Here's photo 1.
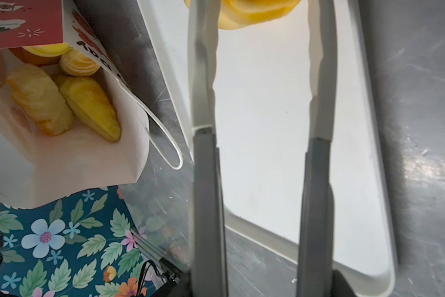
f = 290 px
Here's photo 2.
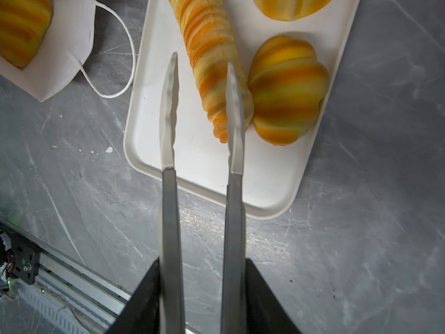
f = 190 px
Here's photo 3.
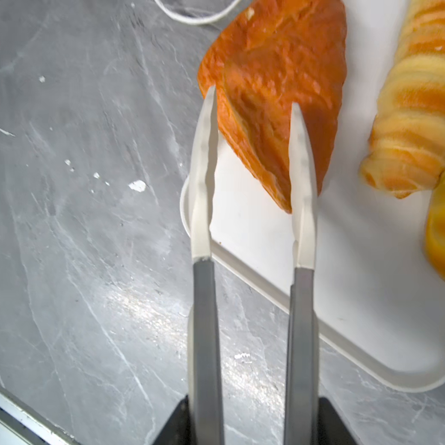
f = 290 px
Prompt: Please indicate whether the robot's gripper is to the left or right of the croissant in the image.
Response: left

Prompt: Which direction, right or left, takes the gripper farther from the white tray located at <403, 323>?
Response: left

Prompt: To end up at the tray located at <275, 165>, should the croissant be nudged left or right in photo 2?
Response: right

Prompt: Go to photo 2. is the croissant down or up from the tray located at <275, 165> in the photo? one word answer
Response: up

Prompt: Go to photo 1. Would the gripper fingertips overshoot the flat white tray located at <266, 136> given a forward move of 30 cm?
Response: yes

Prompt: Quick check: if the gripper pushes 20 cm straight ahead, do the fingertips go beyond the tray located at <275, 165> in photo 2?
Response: yes

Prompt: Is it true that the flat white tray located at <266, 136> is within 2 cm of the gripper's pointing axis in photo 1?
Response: no

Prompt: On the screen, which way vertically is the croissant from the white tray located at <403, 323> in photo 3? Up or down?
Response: up

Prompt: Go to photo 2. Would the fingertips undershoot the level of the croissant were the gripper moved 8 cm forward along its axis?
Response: yes

